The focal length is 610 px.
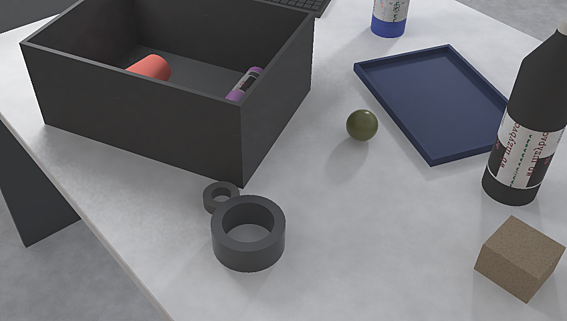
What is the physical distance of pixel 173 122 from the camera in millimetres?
957

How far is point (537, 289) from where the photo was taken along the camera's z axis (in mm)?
853

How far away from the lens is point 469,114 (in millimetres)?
1145

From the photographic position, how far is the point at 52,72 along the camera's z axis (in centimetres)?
100.1

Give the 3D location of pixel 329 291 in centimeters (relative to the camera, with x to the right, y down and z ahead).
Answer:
(6.5, 18.3, 85.0)

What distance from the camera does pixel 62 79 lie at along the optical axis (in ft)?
3.285

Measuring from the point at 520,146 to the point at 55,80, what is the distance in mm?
747

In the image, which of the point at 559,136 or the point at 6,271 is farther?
the point at 6,271

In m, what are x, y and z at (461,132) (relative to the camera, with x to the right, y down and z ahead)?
(0.322, -0.052, 1.105)

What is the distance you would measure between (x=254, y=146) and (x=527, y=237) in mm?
431

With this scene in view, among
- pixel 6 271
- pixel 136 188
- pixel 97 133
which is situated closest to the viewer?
pixel 136 188

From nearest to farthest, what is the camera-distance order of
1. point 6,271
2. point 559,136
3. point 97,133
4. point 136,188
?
point 559,136 < point 136,188 < point 97,133 < point 6,271

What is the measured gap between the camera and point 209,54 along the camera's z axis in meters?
1.233

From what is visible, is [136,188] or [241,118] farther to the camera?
[136,188]

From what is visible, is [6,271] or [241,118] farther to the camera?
[6,271]

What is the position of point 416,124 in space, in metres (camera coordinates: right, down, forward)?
(0.245, -0.066, 1.118)

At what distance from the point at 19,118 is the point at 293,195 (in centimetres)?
53.3

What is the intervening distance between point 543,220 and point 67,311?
116.6 centimetres

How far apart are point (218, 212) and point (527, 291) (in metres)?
0.443

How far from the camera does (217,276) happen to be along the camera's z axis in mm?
864

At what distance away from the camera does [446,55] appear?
129.1 cm

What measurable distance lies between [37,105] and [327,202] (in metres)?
0.584

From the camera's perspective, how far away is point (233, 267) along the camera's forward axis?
2.846ft
